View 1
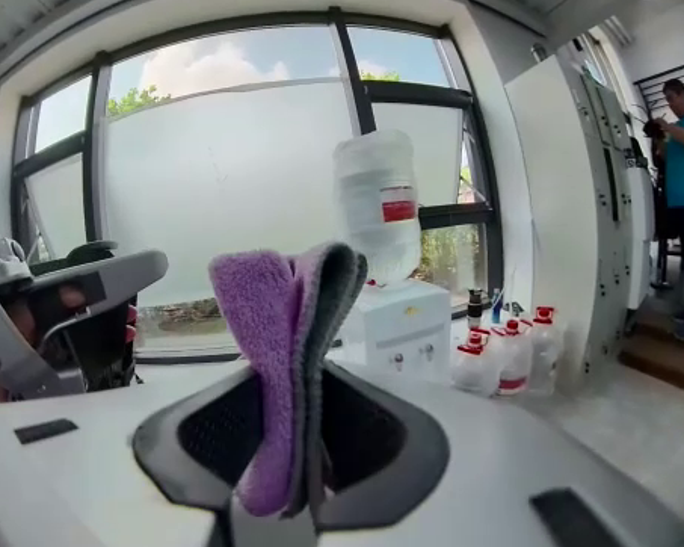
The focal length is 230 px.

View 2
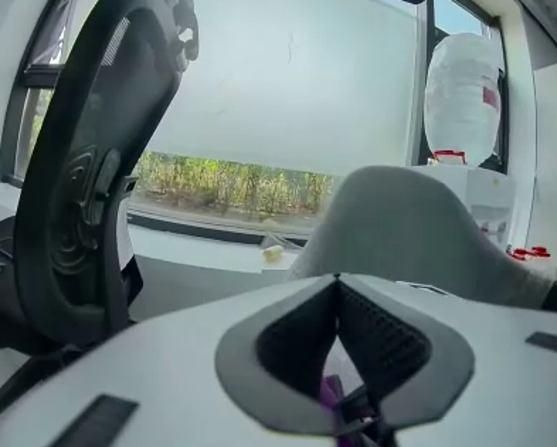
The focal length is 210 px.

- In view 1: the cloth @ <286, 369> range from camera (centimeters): 8.9
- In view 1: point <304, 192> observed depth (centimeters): 119.3
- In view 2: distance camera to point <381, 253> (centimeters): 31.8
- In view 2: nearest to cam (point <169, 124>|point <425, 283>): point <425, 283>
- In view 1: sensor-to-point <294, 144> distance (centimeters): 113.1
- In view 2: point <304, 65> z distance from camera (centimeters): 91.6
